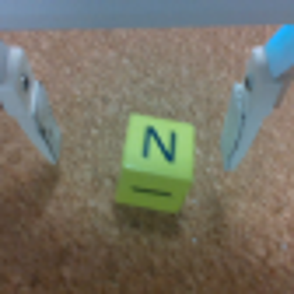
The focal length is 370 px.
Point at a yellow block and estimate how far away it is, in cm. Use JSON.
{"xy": [155, 166], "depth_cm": 16.6}
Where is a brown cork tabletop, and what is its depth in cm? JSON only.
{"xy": [71, 229], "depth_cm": 18.2}
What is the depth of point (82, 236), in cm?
18.1
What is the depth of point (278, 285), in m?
0.184
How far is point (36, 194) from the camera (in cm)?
19.0
